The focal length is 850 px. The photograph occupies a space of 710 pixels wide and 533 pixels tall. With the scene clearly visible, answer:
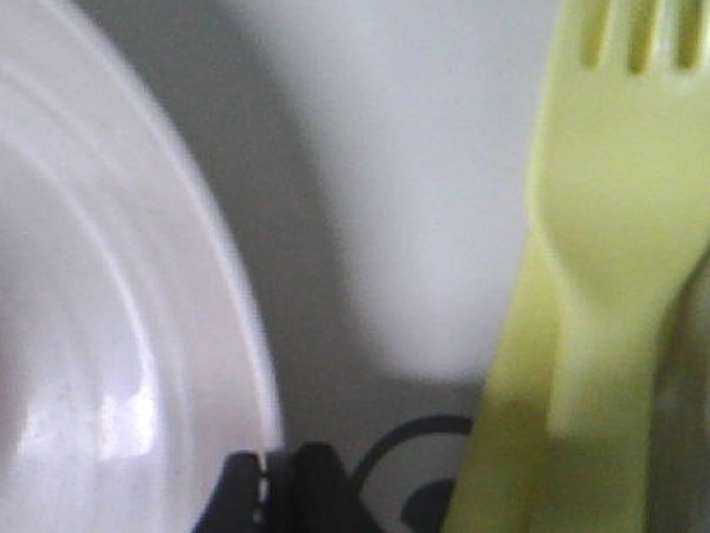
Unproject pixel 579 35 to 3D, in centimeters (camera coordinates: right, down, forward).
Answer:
(3.1, -3.2, 12.4)

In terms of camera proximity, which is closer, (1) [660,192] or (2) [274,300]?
(1) [660,192]

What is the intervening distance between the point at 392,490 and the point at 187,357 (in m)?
0.039

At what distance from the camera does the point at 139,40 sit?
6.33 inches

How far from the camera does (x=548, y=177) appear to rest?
123mm

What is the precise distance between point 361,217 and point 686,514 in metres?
0.064

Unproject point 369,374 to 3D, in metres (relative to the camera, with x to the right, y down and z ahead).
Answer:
(0.002, 0.018, 0.139)

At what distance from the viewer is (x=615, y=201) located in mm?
119

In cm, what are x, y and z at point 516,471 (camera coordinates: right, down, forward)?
(2.3, 2.9, 12.3)

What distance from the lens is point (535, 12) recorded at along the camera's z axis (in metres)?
0.135

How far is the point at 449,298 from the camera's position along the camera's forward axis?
0.445ft

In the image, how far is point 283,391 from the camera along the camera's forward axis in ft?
0.472

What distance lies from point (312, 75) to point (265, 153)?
0.016m

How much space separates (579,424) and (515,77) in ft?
0.177

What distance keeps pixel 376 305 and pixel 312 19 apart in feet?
0.167

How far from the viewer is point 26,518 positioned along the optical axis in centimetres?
14.2

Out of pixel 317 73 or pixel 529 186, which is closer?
pixel 529 186

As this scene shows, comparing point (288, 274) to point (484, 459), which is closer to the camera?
point (484, 459)

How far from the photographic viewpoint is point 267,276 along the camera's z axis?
147 millimetres

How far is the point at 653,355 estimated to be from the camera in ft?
0.381
